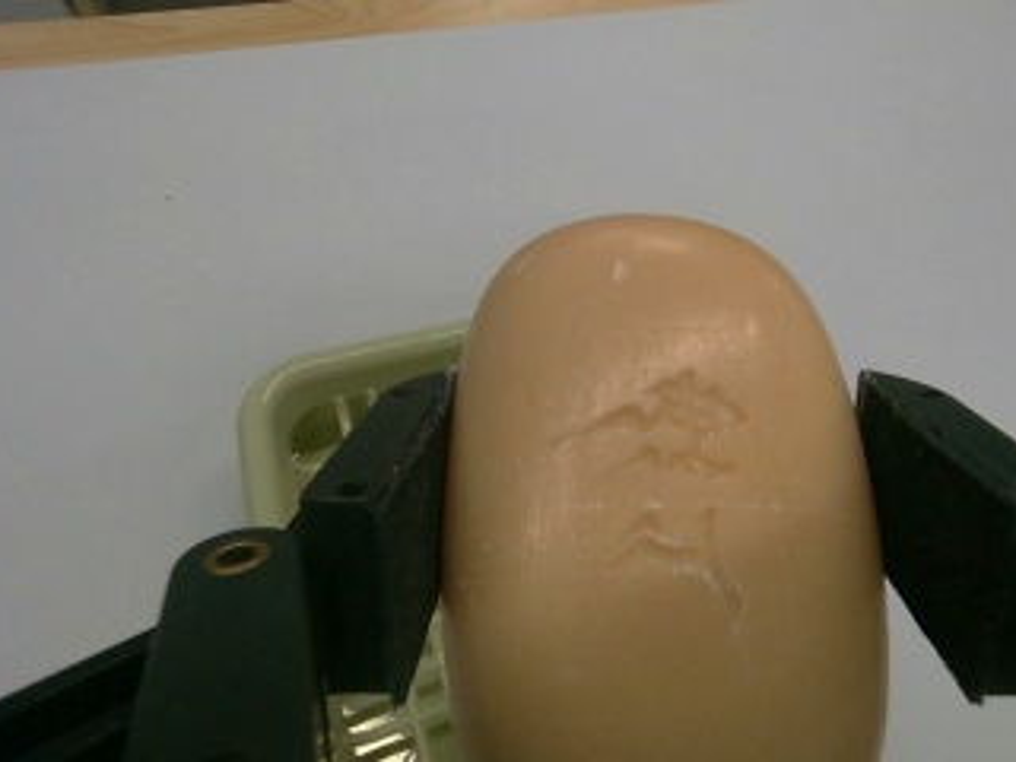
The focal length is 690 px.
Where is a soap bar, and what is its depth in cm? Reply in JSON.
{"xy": [661, 585], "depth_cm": 7.4}
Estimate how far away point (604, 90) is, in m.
0.322
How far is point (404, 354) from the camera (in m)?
0.191
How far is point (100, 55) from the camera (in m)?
0.287
